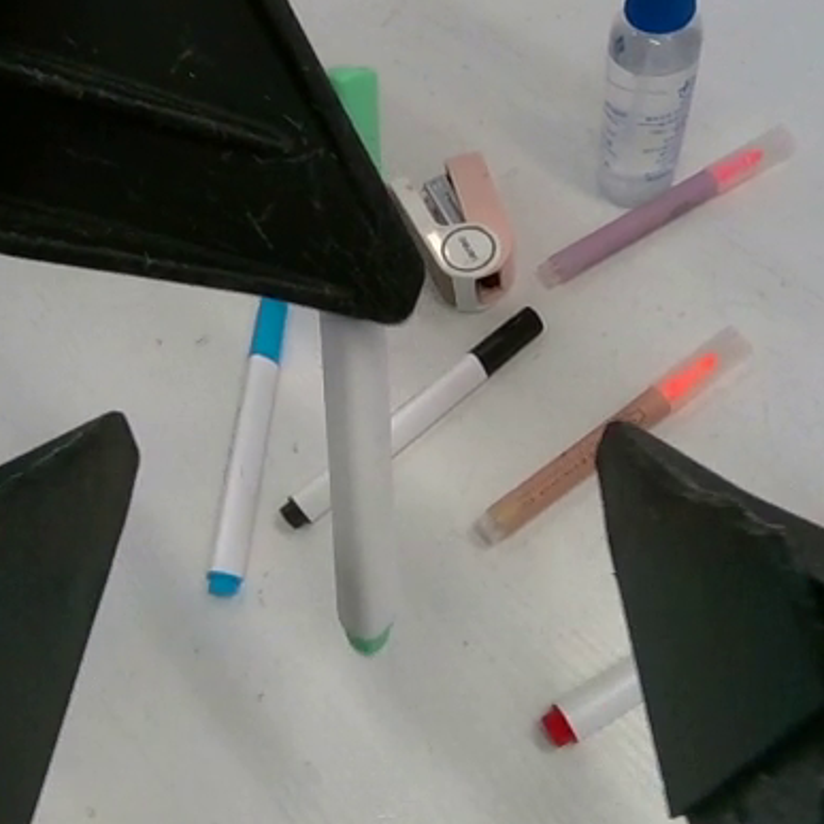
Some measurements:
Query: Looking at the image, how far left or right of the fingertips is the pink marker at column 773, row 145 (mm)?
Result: 160 mm right
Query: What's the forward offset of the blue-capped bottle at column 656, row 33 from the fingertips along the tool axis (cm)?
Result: 17.1 cm
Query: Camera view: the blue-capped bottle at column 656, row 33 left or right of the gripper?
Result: right
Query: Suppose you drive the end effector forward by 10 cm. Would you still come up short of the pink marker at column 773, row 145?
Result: yes
